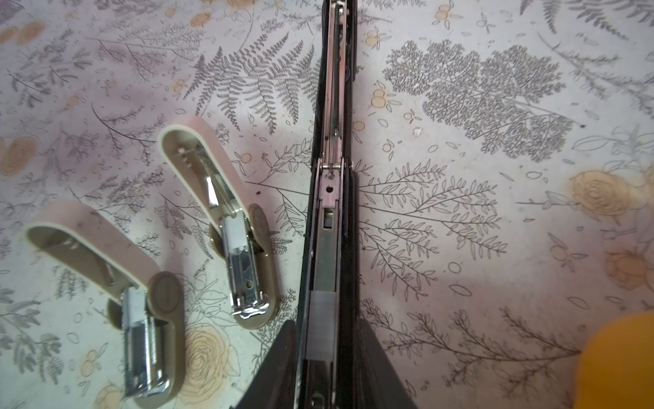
Tell me the distance from the camera to the point at column 574, row 251. In metres, please.
0.130

From where this photo was taken, how far away is the point at column 366, row 24? In metres, please.
0.204

Is distance camera to the point at column 561, row 22 smaller than 0.1 m?
No

What is the distance between the camera and the point at column 380, row 23? In metres, please.
0.202

How far off is the point at column 63, row 12 from whoever took this picture? In metres, please.
0.286

what depth is the point at column 489, row 148 at
In metres, please.
0.154

